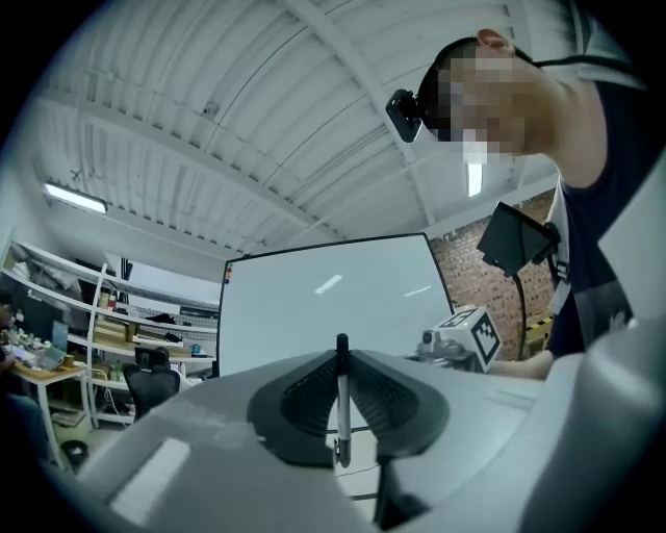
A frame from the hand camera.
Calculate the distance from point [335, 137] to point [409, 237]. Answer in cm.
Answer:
roughly 123.6 centimetres
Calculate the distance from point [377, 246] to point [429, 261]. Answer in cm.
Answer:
roughly 28.3 centimetres
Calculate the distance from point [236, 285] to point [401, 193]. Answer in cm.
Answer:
roughly 215.5 centimetres
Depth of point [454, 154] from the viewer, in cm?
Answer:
roughly 131.4 centimetres
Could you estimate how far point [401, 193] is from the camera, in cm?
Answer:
roughly 192.8 centimetres
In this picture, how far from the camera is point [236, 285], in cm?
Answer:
roughly 76.5 centimetres
